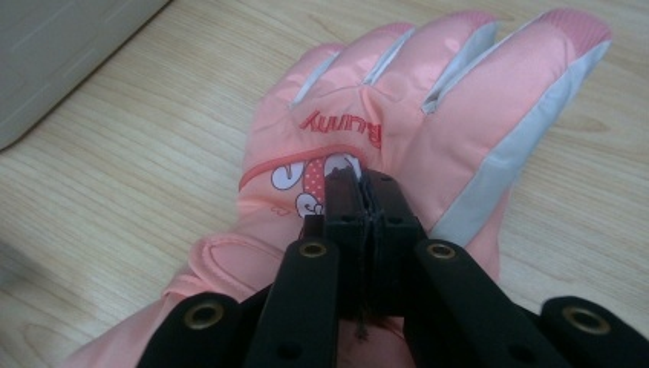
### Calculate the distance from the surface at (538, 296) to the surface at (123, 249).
Roughly 19.3 cm.

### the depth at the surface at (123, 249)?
Close to 15.8 cm.

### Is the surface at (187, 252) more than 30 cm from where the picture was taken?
no

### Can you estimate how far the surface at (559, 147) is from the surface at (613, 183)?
My estimate is 3.0 cm.

